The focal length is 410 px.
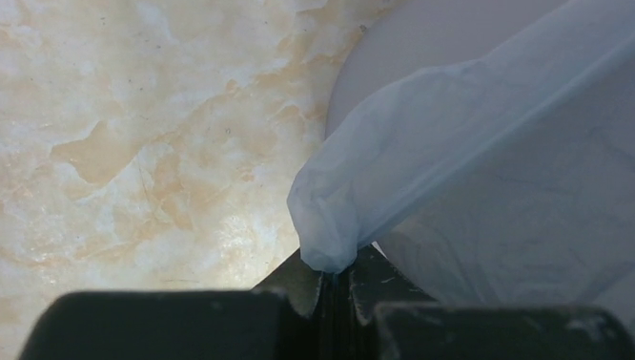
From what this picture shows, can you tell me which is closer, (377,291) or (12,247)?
(377,291)

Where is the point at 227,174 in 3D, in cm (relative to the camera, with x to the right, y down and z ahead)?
(-5.2, -0.3, 24.2)

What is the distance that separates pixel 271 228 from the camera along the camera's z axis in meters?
0.255

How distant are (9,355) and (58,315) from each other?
254 mm

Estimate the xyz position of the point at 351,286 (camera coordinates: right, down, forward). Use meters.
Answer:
(0.007, 0.022, 0.086)

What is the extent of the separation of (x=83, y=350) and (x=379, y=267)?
71 millimetres

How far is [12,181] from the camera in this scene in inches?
8.45

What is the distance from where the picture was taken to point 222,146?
239mm

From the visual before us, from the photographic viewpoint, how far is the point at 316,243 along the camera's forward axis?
0.356ft

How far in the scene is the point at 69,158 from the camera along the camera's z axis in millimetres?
219

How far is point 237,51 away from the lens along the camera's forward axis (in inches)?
9.10

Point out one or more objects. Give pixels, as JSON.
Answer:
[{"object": "bag", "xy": [347, 215]}]

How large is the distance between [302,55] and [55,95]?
0.131 meters

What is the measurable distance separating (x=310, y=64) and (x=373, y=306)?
193 mm

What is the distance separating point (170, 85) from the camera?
8.88 inches

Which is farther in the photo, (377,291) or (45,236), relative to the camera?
(45,236)

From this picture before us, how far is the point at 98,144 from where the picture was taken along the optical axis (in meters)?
0.222

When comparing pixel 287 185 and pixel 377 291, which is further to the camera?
pixel 287 185
